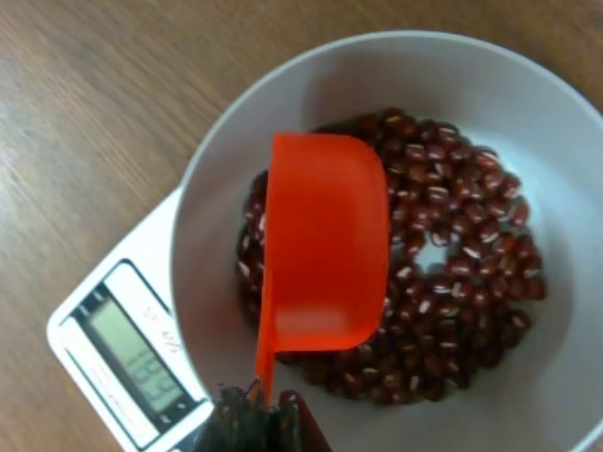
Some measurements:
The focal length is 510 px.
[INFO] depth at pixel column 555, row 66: 0.20 meters
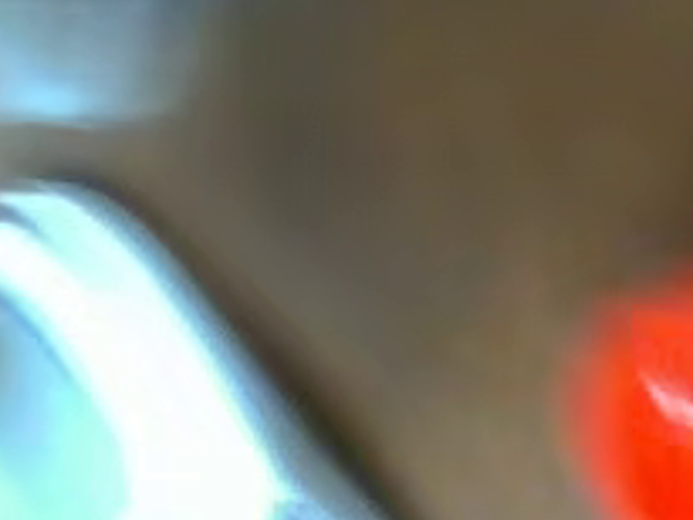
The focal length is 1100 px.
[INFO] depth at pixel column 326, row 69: 0.27 meters
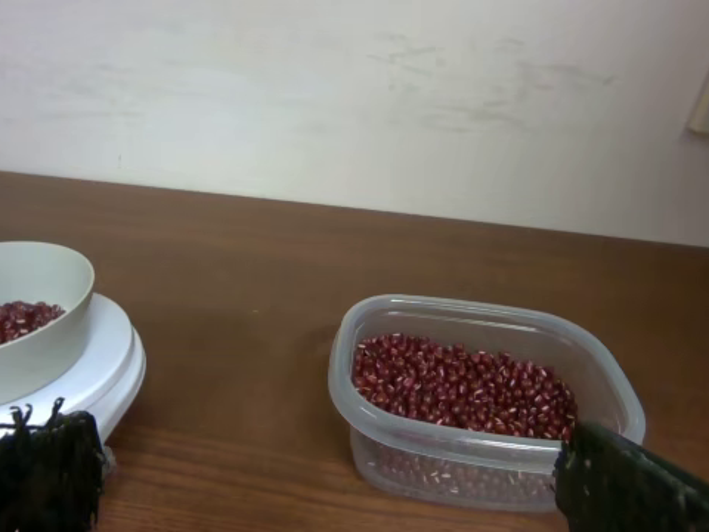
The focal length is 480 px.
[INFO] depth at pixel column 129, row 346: 0.31 meters
